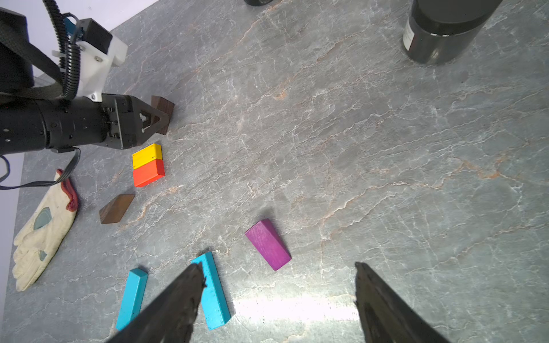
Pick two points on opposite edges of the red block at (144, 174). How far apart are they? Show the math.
Real span ≈ 6.2 cm
Edge pixels: (134, 180), (163, 165)
Span in pixels = √((163 - 134)² + (180 - 165)²) = 33 px
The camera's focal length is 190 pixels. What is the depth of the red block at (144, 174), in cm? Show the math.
Distance = focal length · real span / span in pixels = 190 · 6.2 / 33 = 35.7 cm
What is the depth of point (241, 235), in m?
0.284
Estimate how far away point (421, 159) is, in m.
0.220
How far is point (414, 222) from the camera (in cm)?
21.4
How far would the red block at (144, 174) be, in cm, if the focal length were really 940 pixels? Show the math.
Distance = focal length · real span / span in pixels = 940 · 6.2 / 33 = 176.6 cm
